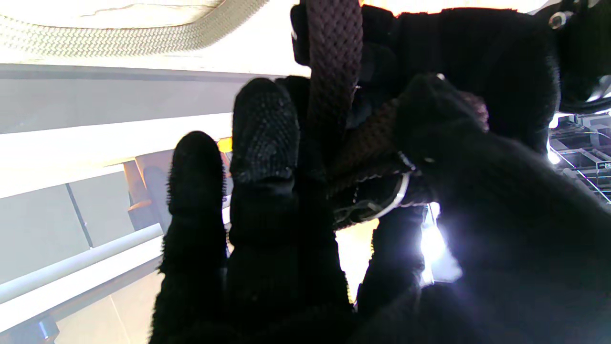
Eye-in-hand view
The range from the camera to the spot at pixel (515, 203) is 2.2 inches.
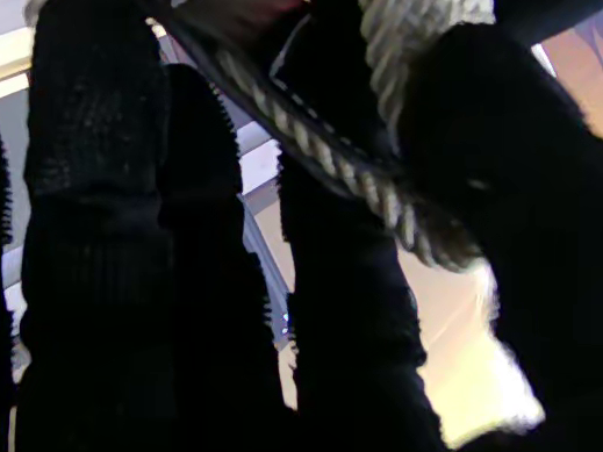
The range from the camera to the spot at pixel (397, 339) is 5.0 inches.
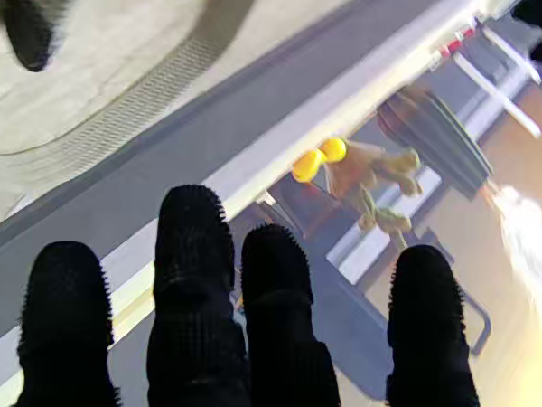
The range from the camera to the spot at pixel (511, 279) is 25.9 inches.
